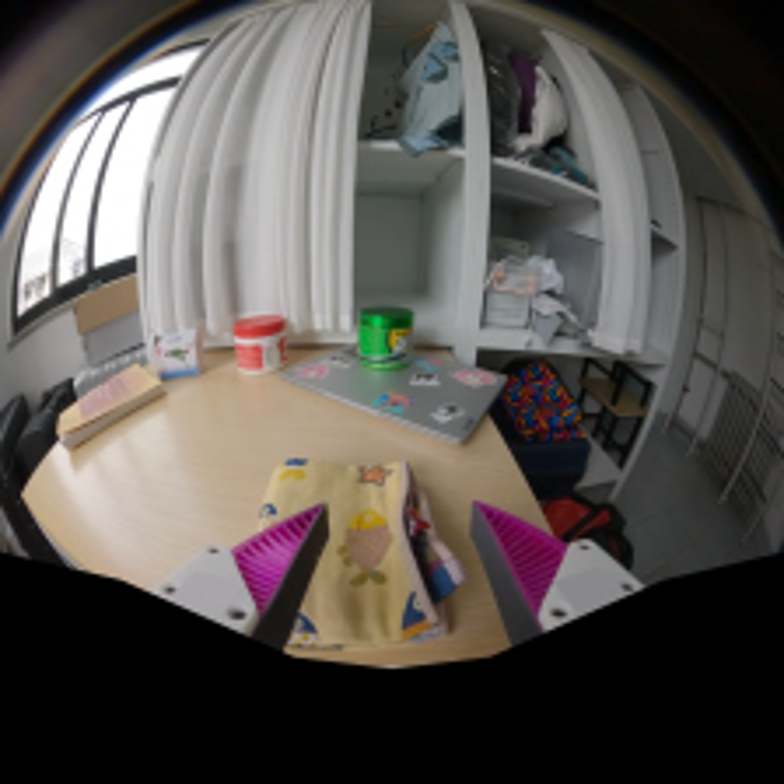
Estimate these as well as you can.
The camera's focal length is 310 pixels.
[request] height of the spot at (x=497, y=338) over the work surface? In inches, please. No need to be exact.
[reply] Its height is 1 inch.
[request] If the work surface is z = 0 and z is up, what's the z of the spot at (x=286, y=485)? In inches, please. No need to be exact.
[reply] It's 1 inch up.
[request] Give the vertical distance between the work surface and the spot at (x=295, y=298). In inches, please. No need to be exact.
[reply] Its height is 5 inches.
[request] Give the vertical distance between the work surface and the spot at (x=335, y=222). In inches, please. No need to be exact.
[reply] It's 10 inches up.
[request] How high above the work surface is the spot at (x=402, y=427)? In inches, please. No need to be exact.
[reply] Its height is 0 inches.
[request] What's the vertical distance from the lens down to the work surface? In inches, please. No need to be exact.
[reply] It's 8 inches up.
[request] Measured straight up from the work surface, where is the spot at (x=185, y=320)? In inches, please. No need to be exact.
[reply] Its height is 4 inches.
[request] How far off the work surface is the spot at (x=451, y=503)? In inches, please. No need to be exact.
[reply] It's 0 inches up.
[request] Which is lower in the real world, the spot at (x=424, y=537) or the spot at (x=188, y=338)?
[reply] It's the spot at (x=424, y=537).
